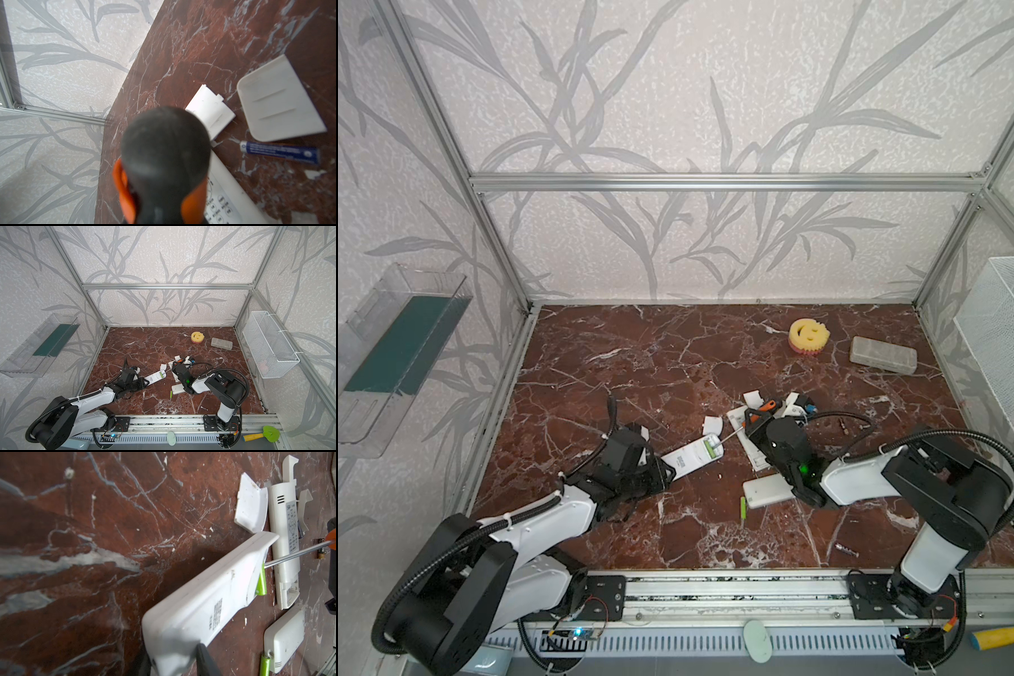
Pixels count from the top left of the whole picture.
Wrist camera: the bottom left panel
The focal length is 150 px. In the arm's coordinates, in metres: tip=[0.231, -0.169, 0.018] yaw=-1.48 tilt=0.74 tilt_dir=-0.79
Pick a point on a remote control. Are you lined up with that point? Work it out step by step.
Remote control: at (203, 596)
Where the gripper would land if lowered vertically: (172, 653)
Error right in the image ≈ 0.011 m
Error up in the image ≈ 0.035 m
Image right, in the arm's axes = (cos(yaw), sin(yaw)) = (cos(-1.48), sin(-1.48)) = (0.091, -0.996)
Image up, in the arm's axes = (-sin(yaw), cos(yaw)) = (0.996, 0.091)
Move = error right · image right + error up · image up = 0.011 · (0.091, -0.996) + 0.035 · (0.996, 0.091) = (0.036, -0.008) m
New position = tip + move = (0.231, -0.169) + (0.036, -0.008) = (0.267, -0.177) m
Distance to move = √(0.036² + (-0.008)²) = 0.037 m
Lined up (within 0.02 m)? 0.037 ≥ 0.02, so no
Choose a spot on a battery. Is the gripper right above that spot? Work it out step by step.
Battery: at (322, 554)
Where the gripper would land if lowered vertically: (172, 653)
Error right in the image ≈ 0.410 m
Error up in the image ≈ 0.073 m
Image right, in the arm's axes = (cos(yaw), sin(yaw)) = (cos(-1.48), sin(-1.48)) = (0.091, -0.996)
Image up, in the arm's axes = (-sin(yaw), cos(yaw)) = (0.996, 0.091)
Move = error right · image right + error up · image up = 0.410 · (0.091, -0.996) + 0.073 · (0.996, 0.091) = (0.110, -0.402) m
New position = tip + move = (0.231, -0.169) + (0.110, -0.402) = (0.341, -0.571) m
Distance to move = √(0.110² + (-0.402)²) = 0.417 m
Lined up (within 0.02 m)? 0.417 ≥ 0.02, so no
